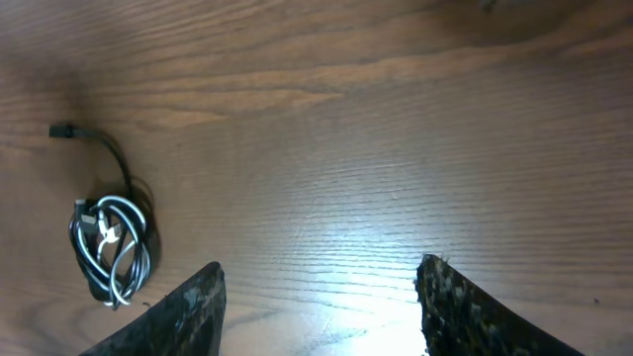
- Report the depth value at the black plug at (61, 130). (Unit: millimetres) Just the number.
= 341
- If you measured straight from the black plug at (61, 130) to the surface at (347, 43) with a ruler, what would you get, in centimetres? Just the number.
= 31.7
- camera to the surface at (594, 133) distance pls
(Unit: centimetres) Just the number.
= 19.5
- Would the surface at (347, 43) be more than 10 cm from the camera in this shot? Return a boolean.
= true
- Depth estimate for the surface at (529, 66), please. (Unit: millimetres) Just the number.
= 201
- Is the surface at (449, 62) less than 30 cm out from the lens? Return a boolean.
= true
